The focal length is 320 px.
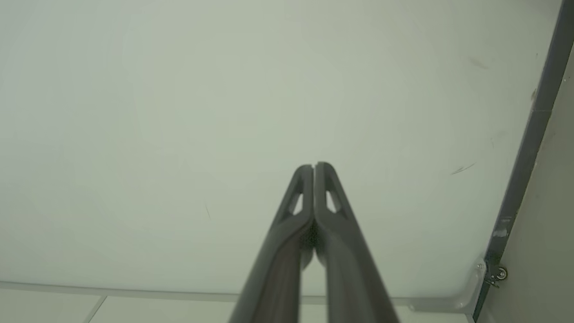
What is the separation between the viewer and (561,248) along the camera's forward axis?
26.69 inches

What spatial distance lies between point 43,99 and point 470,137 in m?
1.06

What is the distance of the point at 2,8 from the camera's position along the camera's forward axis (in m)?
0.72

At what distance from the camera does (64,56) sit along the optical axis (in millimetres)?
760

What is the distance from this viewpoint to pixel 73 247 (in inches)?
41.61

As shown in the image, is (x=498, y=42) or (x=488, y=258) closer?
(x=498, y=42)

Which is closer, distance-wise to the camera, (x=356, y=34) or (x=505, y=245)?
(x=356, y=34)

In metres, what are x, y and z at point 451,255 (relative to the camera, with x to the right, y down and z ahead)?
(0.511, 0.291, 0.950)

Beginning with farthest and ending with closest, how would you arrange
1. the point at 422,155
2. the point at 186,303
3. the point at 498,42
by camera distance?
the point at 186,303 → the point at 422,155 → the point at 498,42

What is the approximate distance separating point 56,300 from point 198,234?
58.6 cm

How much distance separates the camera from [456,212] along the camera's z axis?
879 millimetres

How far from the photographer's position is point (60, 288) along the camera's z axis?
1124mm

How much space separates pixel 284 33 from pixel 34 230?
101.1 cm

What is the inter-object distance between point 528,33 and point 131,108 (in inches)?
35.95

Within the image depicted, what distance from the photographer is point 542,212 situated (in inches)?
29.43

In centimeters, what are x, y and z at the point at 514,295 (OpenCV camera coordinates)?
(64.6, 37.9, 84.2)

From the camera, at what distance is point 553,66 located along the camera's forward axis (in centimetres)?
68.0

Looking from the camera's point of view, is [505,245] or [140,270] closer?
[505,245]

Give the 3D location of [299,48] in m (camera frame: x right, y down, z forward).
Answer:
(0.027, -0.245, 0.717)

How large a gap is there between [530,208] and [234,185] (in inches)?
31.01

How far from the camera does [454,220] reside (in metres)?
0.89

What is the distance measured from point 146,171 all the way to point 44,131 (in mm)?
274

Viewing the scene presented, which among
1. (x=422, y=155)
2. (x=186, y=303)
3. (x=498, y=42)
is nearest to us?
(x=498, y=42)
